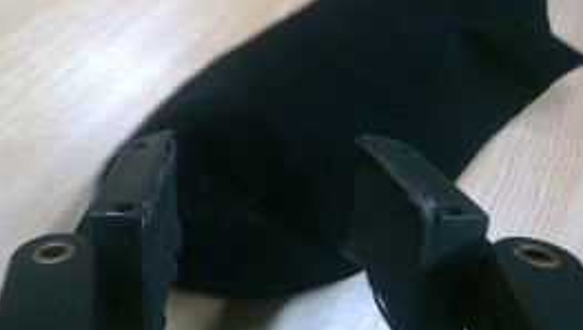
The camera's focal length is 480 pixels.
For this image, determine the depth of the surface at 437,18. around 194mm
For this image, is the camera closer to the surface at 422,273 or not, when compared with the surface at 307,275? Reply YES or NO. YES
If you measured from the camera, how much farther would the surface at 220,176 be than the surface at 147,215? around 56mm
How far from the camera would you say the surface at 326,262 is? around 131mm
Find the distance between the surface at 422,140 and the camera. around 162mm
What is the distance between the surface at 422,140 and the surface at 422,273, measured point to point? around 90mm
